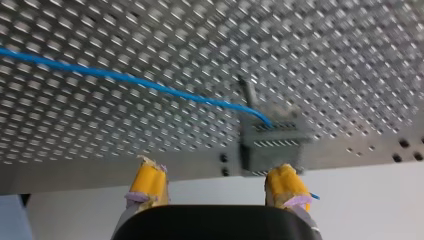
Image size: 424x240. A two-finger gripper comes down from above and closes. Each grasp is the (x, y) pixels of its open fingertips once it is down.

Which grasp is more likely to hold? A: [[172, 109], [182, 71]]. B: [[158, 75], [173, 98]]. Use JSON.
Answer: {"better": "A", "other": "slips"}

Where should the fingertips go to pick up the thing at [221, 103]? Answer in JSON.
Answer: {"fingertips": [[169, 99], [174, 77]]}

